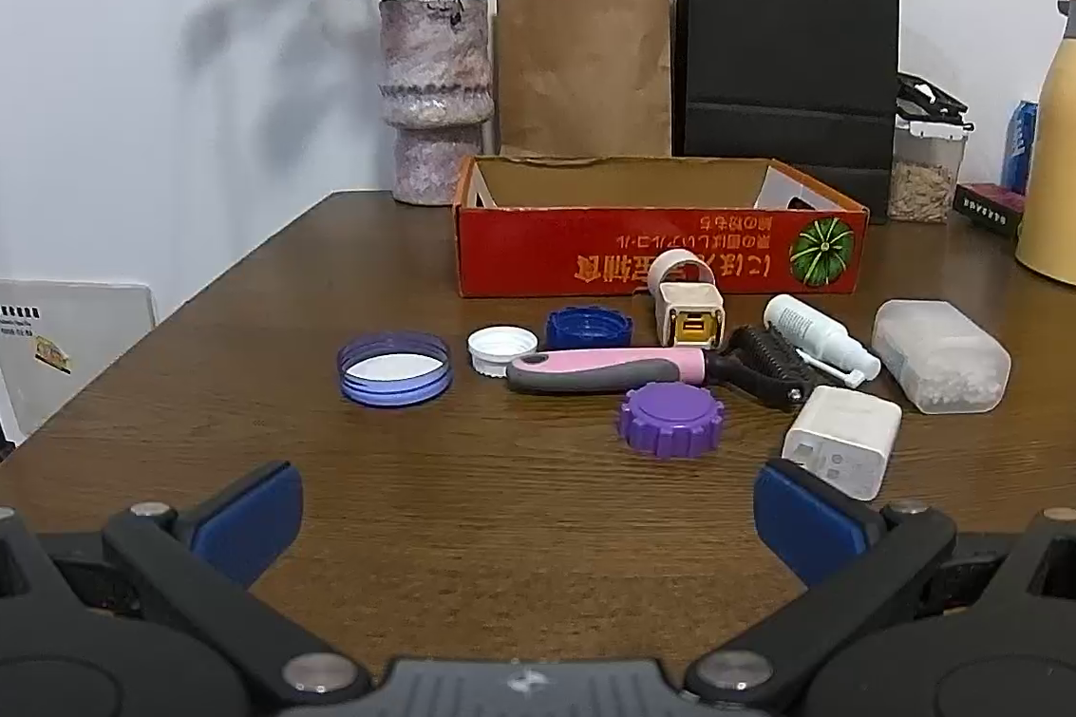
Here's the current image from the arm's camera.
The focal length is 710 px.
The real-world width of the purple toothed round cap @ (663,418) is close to 0.053 m.
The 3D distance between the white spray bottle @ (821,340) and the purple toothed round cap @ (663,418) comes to 0.144 m.
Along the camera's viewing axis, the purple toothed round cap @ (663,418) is 0.343 m out.
